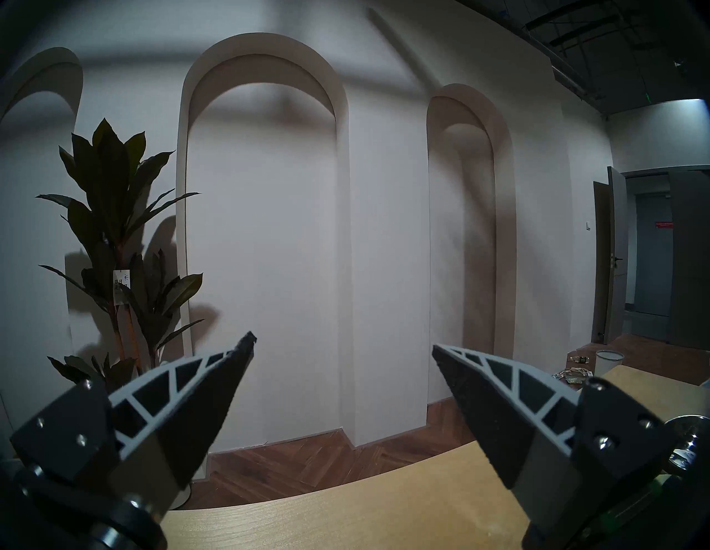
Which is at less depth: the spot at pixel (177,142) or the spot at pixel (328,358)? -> spot at pixel (177,142)
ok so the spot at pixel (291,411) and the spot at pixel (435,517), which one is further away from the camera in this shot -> spot at pixel (291,411)
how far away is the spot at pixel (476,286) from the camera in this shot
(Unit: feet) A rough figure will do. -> 6
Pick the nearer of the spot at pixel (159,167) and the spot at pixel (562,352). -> spot at pixel (159,167)
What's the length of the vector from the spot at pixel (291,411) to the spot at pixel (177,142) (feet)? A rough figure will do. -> 5
